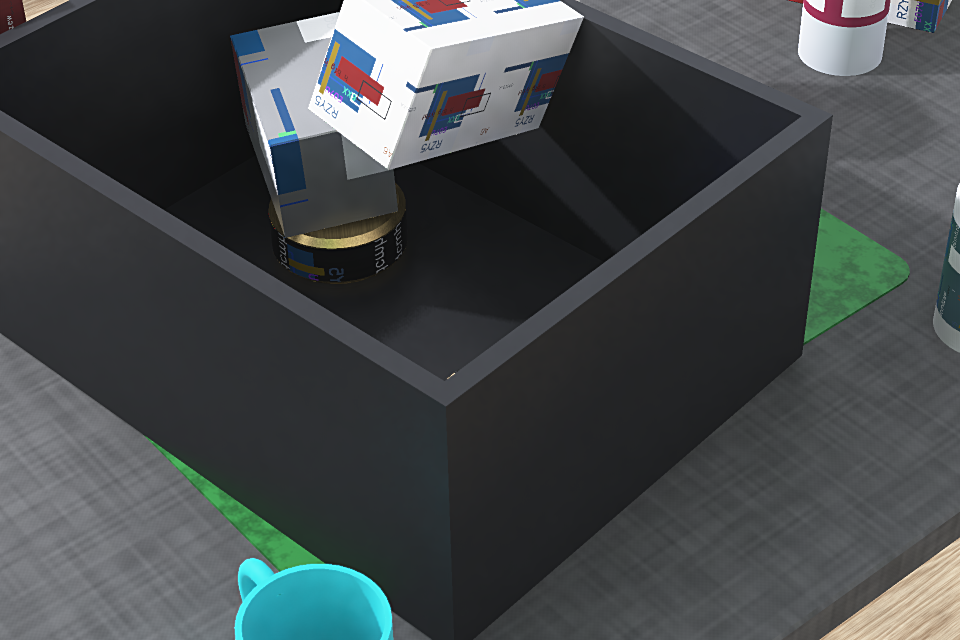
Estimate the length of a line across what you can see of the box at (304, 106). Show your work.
Actual size ≈ 13.6 cm
Opposite edges: (277, 25), (345, 223)
Size in the image = √((345 - 277)² + (223 - 25)²) = 209 px
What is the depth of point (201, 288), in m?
0.933
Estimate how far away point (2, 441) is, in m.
1.067
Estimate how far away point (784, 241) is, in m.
1.023
